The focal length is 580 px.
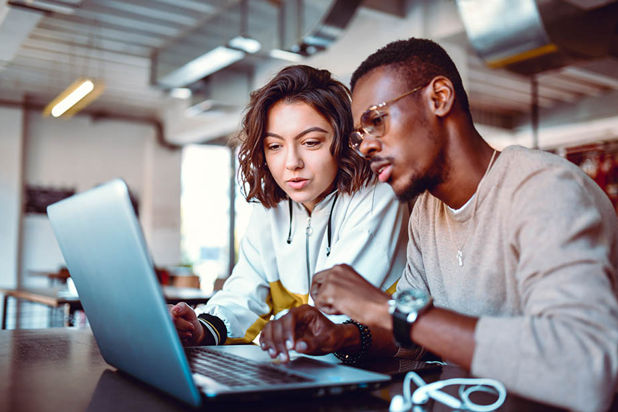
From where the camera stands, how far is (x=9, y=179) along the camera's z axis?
8.05m

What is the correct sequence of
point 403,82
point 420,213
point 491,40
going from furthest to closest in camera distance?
point 491,40 > point 420,213 > point 403,82

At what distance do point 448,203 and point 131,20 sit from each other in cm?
504

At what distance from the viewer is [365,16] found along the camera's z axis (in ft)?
16.5

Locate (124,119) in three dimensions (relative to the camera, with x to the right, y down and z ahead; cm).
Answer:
(-293, -137, 915)

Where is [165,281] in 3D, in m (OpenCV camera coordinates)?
(-1.55, 0.82, 6.23)

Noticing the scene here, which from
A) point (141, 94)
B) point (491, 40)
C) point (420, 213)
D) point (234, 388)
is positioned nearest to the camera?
point (234, 388)

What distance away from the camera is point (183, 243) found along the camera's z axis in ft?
32.6

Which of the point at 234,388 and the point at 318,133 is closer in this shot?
the point at 234,388

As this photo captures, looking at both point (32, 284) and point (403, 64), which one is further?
point (32, 284)

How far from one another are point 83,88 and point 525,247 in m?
5.49

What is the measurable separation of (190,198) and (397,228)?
28.6 feet

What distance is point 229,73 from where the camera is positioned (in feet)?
21.7

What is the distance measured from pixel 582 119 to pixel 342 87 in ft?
24.8

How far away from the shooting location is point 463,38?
462 centimetres

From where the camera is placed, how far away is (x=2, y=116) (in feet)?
26.2

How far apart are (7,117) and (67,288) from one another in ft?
16.2

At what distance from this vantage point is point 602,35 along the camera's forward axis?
418 centimetres

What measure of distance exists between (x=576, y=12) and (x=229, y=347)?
11.7 ft

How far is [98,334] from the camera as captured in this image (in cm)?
101

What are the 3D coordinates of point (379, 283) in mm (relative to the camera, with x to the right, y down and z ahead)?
(171, 189, 1400)

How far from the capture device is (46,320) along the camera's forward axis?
850 cm

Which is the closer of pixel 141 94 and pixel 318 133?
pixel 318 133
